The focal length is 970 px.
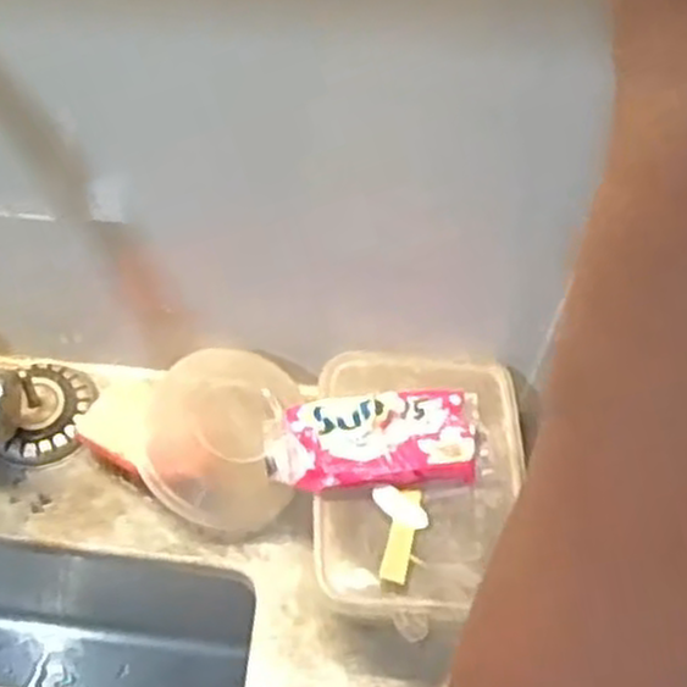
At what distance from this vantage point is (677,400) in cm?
18.1

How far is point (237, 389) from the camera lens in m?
0.613

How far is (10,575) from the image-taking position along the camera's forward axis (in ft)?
2.482

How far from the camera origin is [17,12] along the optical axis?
0.439 meters

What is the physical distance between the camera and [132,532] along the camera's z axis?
59.5 cm

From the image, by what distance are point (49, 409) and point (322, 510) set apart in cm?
20.3

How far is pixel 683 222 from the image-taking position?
0.164 meters

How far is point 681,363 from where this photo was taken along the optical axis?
0.578 ft

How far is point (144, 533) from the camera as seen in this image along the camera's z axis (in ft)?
1.960

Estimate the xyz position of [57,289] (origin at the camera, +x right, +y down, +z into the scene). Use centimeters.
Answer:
(-18.7, -3.5, 62.4)

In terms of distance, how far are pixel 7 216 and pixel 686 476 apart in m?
0.468

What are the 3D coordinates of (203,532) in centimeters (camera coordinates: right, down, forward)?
(-8.9, 12.0, 60.1)

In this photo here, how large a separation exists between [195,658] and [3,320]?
0.348m

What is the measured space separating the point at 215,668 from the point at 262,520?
0.257 m

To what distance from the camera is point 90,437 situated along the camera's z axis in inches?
23.77

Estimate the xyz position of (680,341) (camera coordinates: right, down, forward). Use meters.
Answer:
(0.056, 0.000, 0.174)

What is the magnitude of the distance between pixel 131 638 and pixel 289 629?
0.272m

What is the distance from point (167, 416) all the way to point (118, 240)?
0.357 ft
